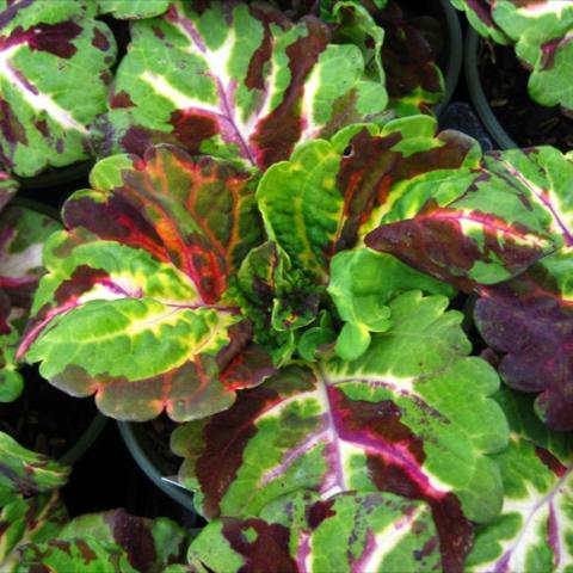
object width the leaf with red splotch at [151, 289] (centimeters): 10
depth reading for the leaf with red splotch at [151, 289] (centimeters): 49
